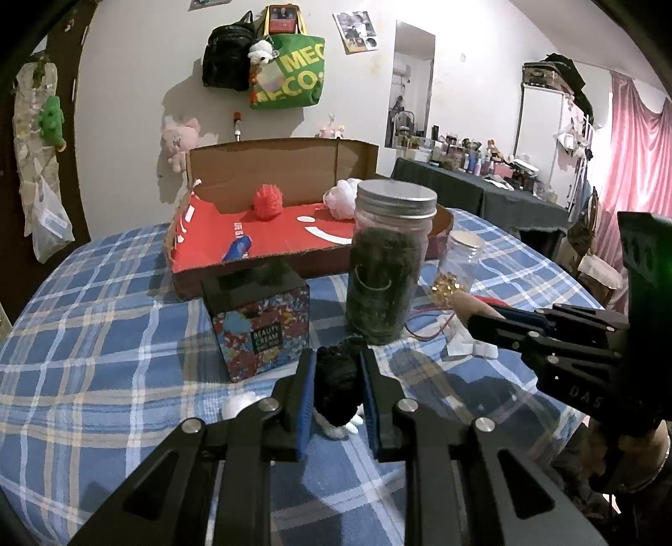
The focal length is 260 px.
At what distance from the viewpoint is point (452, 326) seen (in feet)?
0.747

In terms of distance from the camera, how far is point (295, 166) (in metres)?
0.443

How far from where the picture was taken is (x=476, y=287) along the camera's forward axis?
301 millimetres

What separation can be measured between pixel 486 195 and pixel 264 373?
3.458ft

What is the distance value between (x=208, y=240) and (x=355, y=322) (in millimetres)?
241

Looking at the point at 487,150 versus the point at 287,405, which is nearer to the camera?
the point at 287,405

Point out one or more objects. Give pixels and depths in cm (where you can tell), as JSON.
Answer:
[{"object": "blue plaid worktop", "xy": [83, 335]}, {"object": "black fuzzy toy", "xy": [337, 386], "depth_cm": 10.3}, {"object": "red pompom", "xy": [266, 200], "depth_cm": 39.1}]

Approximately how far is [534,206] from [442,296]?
1.312 metres

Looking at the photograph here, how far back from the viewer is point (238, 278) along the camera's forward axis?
0.547 feet

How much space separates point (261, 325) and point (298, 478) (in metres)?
0.099

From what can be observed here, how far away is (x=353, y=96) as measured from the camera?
42.06 inches

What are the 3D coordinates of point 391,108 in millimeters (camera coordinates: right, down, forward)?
(308, -1030, 1165)

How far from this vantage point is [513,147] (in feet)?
5.109

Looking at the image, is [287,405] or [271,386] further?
[271,386]

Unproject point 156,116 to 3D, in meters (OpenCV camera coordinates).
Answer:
(-0.854, -0.833, 0.781)

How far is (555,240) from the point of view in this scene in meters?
1.384

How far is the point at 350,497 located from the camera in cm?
11.2

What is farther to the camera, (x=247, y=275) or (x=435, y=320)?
(x=435, y=320)
